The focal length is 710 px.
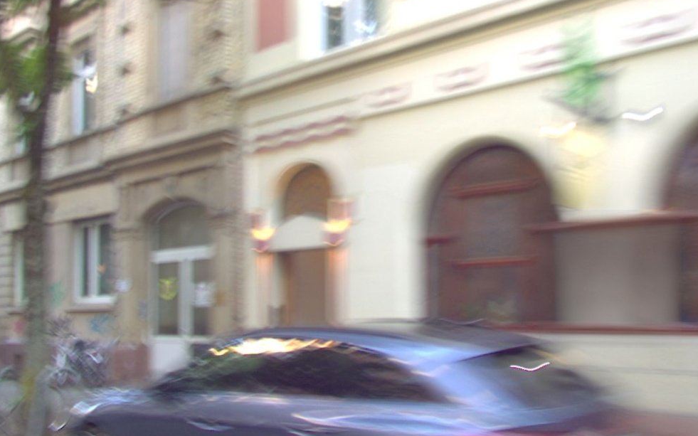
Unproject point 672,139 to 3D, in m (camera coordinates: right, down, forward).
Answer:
(3.28, -0.76, 7.35)

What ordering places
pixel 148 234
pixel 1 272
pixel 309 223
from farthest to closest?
pixel 1 272
pixel 148 234
pixel 309 223

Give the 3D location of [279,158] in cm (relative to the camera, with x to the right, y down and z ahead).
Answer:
(-107, -87, 1109)

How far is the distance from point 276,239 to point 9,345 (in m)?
8.99

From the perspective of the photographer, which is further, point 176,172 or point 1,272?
point 1,272

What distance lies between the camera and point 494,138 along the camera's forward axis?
8725mm

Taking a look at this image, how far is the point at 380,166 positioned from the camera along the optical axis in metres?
9.74

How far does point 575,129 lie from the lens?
8050mm

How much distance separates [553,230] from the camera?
8311mm

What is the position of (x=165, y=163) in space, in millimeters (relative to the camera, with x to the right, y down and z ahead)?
(-3244, -909, 12633)

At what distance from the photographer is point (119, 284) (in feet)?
44.0

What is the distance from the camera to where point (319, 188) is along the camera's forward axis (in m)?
10.8

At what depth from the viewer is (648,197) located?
24.5ft

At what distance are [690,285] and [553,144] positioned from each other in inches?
81.8

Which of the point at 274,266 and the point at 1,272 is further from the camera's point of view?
the point at 1,272

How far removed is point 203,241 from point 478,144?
5630 millimetres

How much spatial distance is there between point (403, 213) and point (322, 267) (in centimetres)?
315

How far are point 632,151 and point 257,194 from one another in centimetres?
578

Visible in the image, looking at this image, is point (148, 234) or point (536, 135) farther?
point (148, 234)

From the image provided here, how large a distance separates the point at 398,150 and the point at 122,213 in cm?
636

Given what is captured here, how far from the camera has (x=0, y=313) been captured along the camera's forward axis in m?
16.8

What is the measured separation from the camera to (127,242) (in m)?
13.2

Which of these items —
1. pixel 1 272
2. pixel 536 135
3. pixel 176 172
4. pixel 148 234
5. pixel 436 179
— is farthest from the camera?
pixel 1 272
